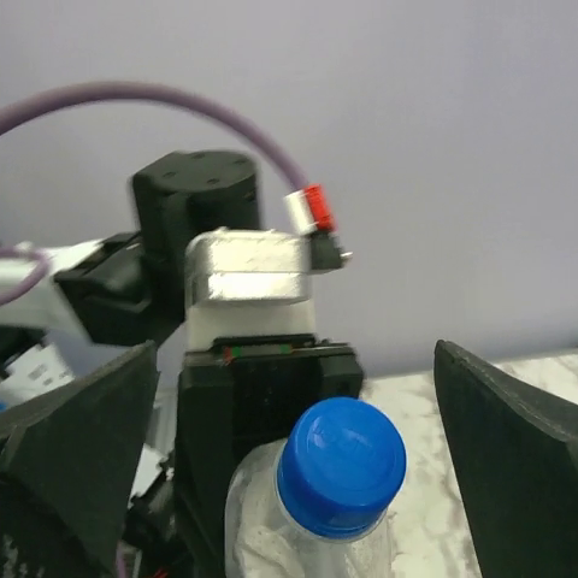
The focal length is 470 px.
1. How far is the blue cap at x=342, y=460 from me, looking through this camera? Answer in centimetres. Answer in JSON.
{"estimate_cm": 11.6}
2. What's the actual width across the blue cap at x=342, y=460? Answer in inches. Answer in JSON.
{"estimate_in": 1.1}
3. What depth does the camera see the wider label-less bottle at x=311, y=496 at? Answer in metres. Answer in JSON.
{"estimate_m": 0.114}
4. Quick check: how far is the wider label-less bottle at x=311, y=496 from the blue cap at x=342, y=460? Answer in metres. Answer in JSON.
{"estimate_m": 0.011}
